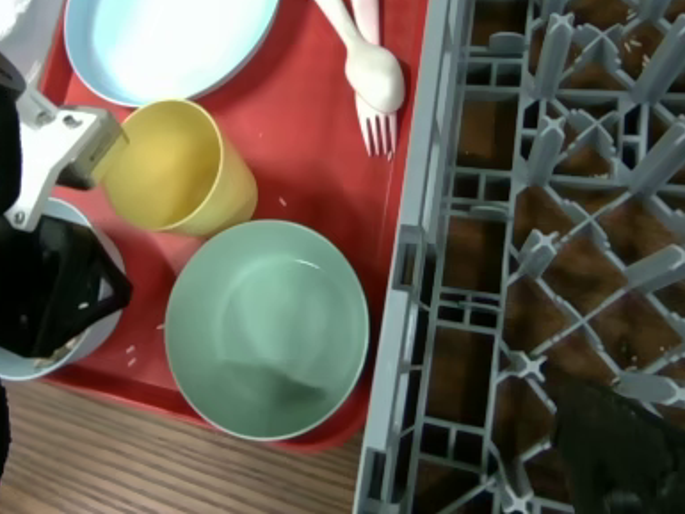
Question: Is the white spoon at (344, 20) located up or down from the empty blue-green bowl at (264, 326), as seen in the picture?
Answer: Up.

Question: Is the empty blue-green bowl at (264, 326) placed to the left of the hand?
Answer: Yes.

Question: Is moving the gripper left a move away from the white spoon at (344, 20)?
Answer: Yes.

